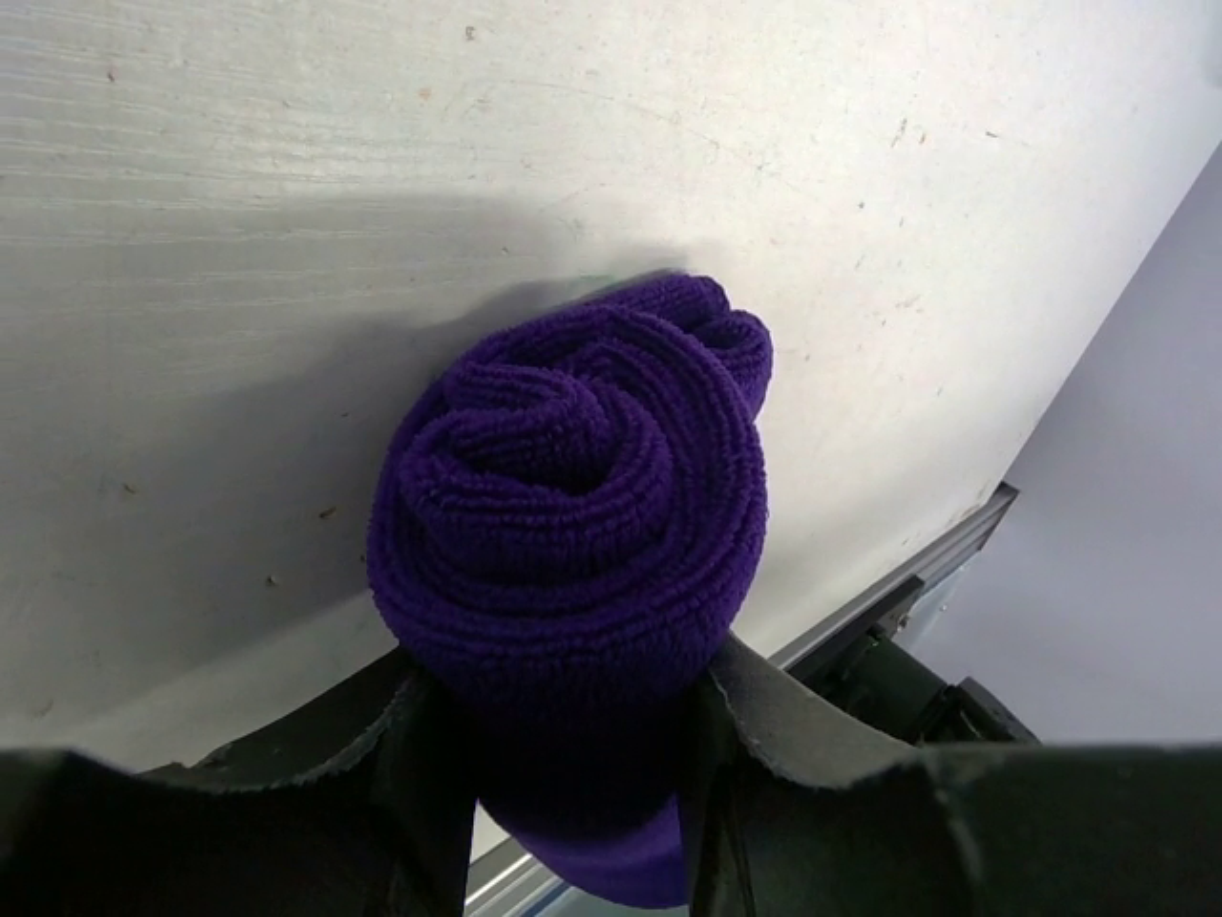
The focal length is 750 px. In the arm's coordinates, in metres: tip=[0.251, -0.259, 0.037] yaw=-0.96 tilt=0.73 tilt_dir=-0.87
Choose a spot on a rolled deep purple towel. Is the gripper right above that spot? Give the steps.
Rolled deep purple towel: pixel (573, 514)
Going straight down, the gripper lands at: (497, 505)
Offset right in the picture ≈ -0.017 m (measured in the arm's xy plane; from this camera angle, the point appears right of the landing spot)
Offset up in the picture ≈ 0.052 m
Picture right, in the arm's axes = (cos(yaw), sin(yaw)) = (cos(-0.96), sin(-0.96)) = (0.574, -0.819)
Picture up, in the arm's axes = (-sin(yaw), cos(yaw)) = (0.819, 0.574)
Move = offset right * picture right + offset up * picture up = -0.017 * (0.574, -0.819) + 0.052 * (0.819, 0.574) = (0.033, 0.044) m
Goal = tip + move = (0.251, -0.259) + (0.033, 0.044) = (0.284, -0.215) m
Length of the move = sqrt(0.033^2 + 0.044^2) = 0.055 m
Lined up (within 0.02 m)? 0.055 >= 0.02, so no
